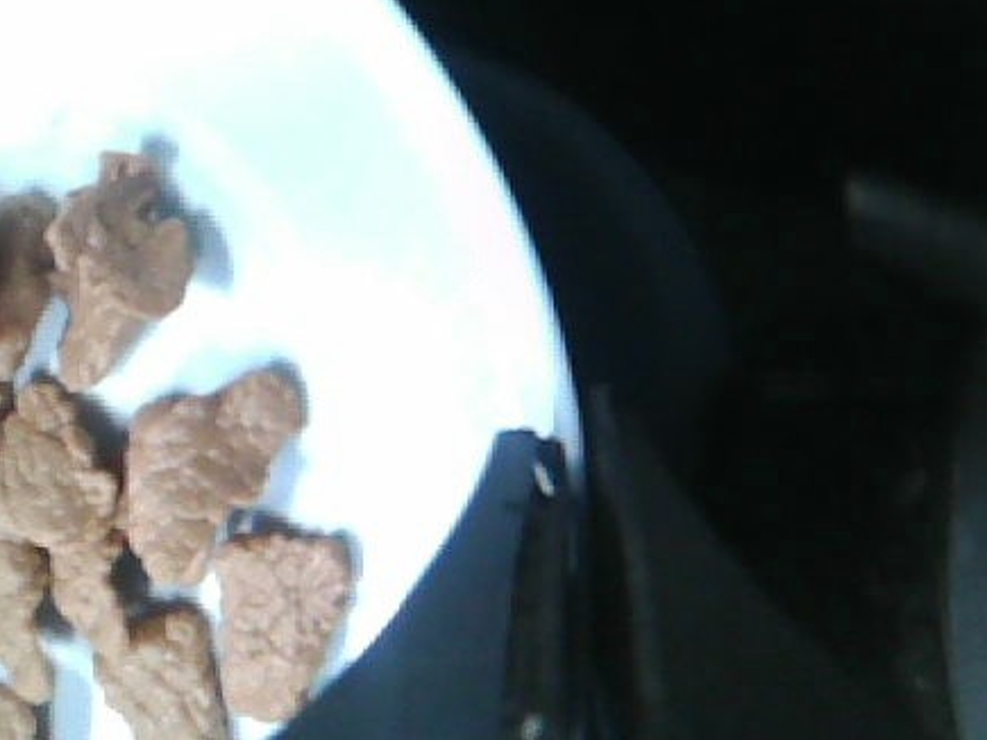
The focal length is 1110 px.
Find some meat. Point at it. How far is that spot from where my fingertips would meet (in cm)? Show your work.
Where the fingertips would meet: pixel (581, 512), depth ≈ 11.7 cm
Meat: pixel (200, 452), depth ≈ 14.4 cm
Forward = object depth - fingertip depth = 14.4 - 11.7 = 2.7 cm
Right of the fingertips ≈ -4.8 cm
Down from the fingertips ≈ 0.0 cm
Total distance = sqrt(forward^2 + right^2 + down^2) = sqrt(2.7^2 + (-4.8)^2 + 0.0^2) = 5.5 cm
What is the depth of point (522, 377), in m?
0.115
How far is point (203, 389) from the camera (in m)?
0.149
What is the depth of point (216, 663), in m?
0.147
